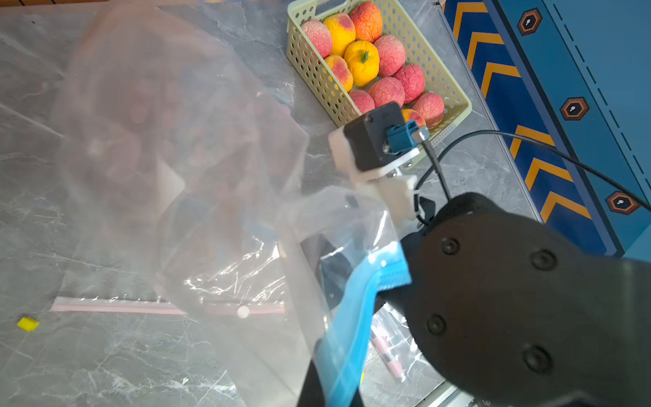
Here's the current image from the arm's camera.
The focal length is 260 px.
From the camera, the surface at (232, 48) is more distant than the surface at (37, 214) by 12 centimeters.
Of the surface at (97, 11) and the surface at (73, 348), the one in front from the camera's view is the surface at (73, 348).
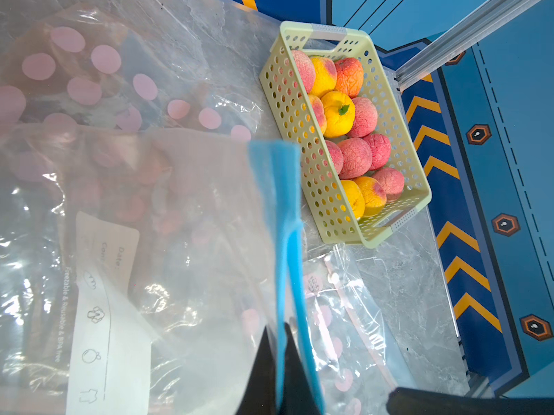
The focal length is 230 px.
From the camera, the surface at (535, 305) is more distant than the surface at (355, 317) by 10 centimeters.
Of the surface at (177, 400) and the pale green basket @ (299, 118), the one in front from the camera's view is the surface at (177, 400).
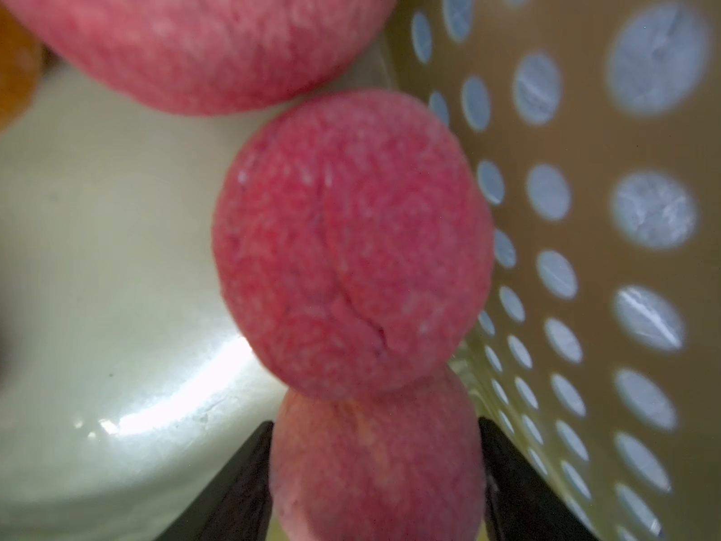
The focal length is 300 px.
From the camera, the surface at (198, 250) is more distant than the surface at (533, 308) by 3 centimeters.
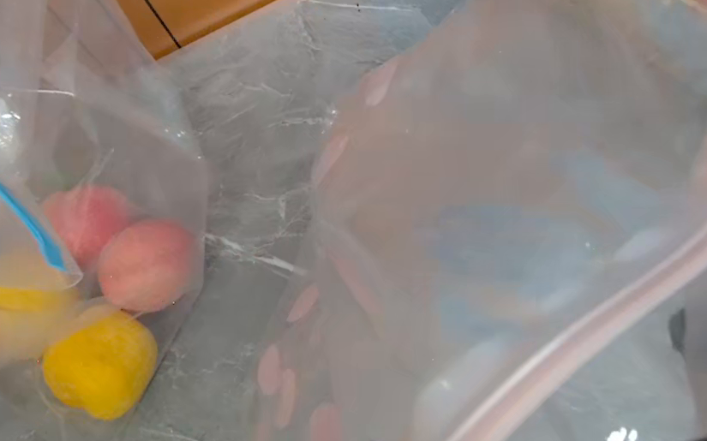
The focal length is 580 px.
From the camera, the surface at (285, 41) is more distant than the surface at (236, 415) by 13 centimeters.
